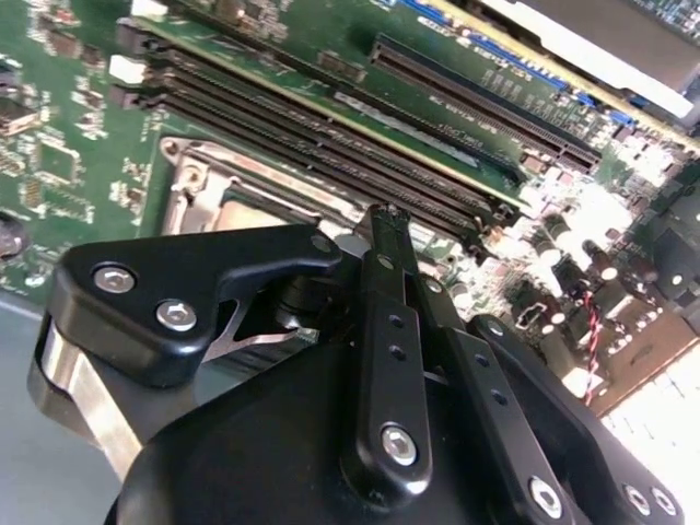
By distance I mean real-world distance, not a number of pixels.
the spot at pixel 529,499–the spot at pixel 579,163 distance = 5.0 inches.
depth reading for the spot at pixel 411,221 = 7.0 inches.
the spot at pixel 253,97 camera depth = 6.2 inches.
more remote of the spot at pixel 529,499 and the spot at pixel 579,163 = The spot at pixel 579,163.
